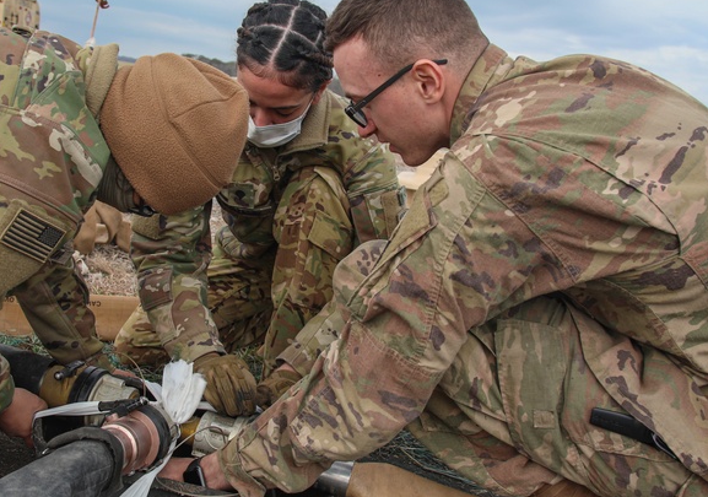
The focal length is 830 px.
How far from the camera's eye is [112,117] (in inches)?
82.1

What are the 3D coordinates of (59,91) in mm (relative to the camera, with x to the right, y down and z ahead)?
(-734, -393, 2000)

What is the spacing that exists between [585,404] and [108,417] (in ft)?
4.30

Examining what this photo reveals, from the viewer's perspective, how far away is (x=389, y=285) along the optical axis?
1.94 metres

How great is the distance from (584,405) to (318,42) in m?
1.71

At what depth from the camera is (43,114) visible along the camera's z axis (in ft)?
6.43

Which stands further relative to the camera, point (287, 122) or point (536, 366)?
point (287, 122)

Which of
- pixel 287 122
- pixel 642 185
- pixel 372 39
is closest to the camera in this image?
pixel 642 185

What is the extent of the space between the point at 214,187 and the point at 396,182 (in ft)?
4.68

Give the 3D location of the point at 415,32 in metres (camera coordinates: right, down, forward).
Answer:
(0.16, -0.58, 2.26)

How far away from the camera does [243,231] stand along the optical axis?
12.2 feet

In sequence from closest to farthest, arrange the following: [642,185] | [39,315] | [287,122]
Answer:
1. [642,185]
2. [39,315]
3. [287,122]

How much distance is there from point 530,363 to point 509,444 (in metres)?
0.25

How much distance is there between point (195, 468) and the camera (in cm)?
227

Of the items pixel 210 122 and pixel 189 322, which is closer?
pixel 210 122

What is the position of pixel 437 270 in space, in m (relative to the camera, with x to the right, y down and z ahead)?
(0.18, 0.05, 1.90)

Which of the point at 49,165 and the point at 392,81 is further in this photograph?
the point at 392,81

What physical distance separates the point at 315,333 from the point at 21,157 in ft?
4.39

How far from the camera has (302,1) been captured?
3252mm

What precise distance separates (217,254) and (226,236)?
0.12 metres

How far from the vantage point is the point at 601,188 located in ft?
6.09

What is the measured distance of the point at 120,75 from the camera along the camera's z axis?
6.95ft

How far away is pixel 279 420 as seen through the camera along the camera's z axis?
83.0 inches
